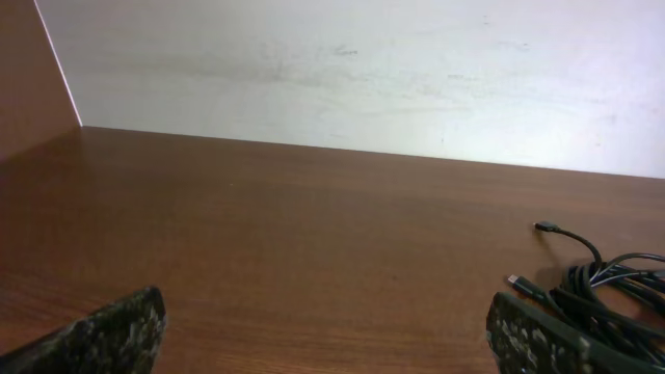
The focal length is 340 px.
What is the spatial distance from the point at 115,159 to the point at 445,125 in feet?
1.845

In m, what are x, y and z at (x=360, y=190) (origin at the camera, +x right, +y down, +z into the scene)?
(0.040, 0.004, 0.504)

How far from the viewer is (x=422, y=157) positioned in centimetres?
62.2

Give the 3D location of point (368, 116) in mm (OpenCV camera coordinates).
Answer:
(63, -127, 604)

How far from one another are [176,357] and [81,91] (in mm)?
614

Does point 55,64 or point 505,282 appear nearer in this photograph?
point 505,282

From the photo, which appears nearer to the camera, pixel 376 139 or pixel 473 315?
pixel 473 315

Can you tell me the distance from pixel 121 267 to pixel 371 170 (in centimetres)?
37.2

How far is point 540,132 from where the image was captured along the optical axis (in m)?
0.581

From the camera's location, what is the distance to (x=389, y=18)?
20.54 inches

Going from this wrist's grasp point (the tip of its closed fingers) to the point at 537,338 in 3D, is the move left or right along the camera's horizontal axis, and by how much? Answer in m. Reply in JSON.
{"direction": "right", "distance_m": 0.047}

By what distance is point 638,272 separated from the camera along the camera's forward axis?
350 mm

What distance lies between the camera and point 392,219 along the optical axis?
0.442m

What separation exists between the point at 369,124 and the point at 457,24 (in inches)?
8.21

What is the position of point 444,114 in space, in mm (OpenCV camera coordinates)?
(193, -127, 586)

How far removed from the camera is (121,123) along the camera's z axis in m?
0.666

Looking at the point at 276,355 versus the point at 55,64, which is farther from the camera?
the point at 55,64

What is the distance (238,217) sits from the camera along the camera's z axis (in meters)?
0.430

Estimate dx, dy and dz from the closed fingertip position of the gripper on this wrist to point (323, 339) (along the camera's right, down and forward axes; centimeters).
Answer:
(-0.7, 9.4, 18.8)

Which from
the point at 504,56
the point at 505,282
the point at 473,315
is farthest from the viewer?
the point at 504,56

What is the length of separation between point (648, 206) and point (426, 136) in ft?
1.145

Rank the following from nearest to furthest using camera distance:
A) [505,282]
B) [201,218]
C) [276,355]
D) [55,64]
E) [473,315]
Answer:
[276,355] < [473,315] < [505,282] < [201,218] < [55,64]

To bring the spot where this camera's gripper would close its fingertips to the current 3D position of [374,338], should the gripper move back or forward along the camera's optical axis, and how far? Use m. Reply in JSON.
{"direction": "forward", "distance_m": 0.191}

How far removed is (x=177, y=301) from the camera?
309 mm

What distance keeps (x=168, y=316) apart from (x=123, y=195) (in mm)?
243

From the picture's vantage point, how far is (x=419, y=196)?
497mm

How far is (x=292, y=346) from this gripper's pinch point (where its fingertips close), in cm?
20.7
